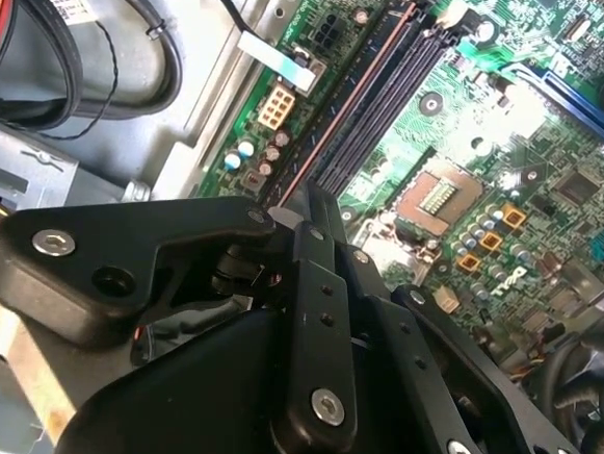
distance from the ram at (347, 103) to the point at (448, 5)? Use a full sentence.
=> The ram at (347, 103) and the point at (448, 5) sit about 5.9 cm from each other.
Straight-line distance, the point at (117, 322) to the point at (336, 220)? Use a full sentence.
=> Measured point to point, the point at (117, 322) and the point at (336, 220) are 8.9 cm apart.
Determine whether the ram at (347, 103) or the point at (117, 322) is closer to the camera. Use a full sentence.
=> Of the ram at (347, 103) and the point at (117, 322), the camera is closer to the point at (117, 322).
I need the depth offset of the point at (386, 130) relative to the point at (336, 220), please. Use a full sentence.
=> The point at (386, 130) is farther from the camera than the point at (336, 220) by 6.4 cm.
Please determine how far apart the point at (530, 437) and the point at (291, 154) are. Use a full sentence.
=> The vector from the point at (530, 437) to the point at (291, 154) has a length of 15.3 cm.
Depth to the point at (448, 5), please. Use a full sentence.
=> In camera coordinates, the point at (448, 5) has a depth of 17.0 cm.
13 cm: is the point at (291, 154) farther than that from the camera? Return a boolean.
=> True
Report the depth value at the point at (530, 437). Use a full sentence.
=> The point at (530, 437) lies at roughly 8.1 cm from the camera.
